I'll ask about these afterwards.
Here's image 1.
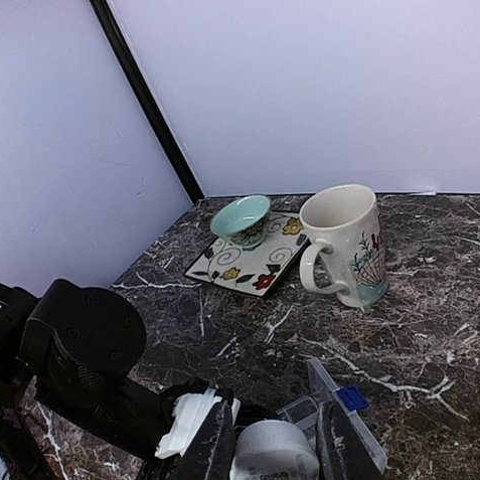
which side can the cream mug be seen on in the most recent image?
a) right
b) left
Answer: a
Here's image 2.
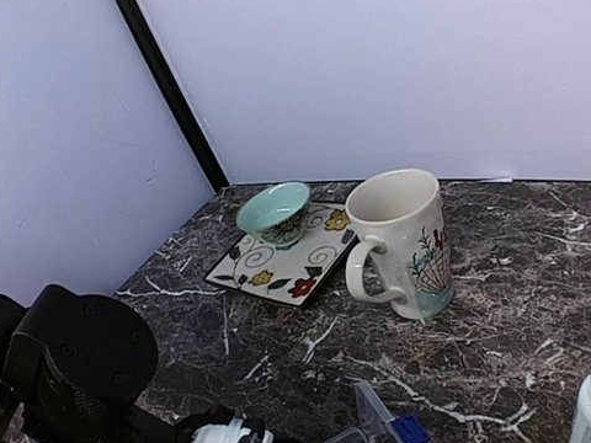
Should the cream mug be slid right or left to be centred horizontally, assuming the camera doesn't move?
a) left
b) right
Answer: a
